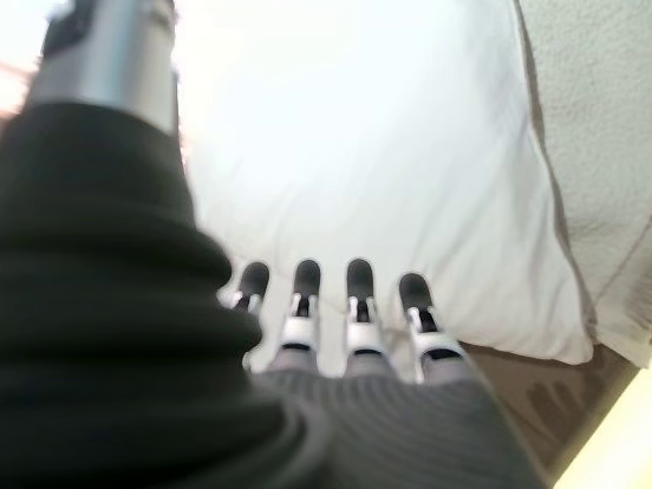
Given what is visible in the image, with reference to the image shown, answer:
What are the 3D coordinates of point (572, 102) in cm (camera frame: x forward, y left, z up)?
(38.5, -25.9, 15.0)

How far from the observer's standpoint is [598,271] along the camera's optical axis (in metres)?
0.392

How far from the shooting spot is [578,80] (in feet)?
1.252

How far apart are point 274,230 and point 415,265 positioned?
0.879 feet

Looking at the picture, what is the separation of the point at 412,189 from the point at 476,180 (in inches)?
2.72

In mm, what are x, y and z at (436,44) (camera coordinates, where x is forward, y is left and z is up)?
(421, -129, 236)

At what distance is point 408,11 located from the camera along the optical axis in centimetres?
45.0

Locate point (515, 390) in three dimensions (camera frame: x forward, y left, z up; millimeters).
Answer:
(481, -249, -195)

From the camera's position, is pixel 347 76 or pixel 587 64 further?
pixel 347 76

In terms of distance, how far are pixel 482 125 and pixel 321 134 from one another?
23.9cm

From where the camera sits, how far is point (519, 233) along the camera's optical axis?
37.8cm

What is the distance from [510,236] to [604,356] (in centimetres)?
21.5

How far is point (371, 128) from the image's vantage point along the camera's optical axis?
0.469 metres

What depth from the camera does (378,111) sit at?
466mm

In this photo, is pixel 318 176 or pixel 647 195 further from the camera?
pixel 318 176

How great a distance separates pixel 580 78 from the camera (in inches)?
14.99

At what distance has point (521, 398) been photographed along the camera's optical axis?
0.481m

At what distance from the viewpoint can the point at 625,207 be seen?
1.244ft

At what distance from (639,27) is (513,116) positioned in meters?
0.146

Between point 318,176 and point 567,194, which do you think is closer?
point 567,194

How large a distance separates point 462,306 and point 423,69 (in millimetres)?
283
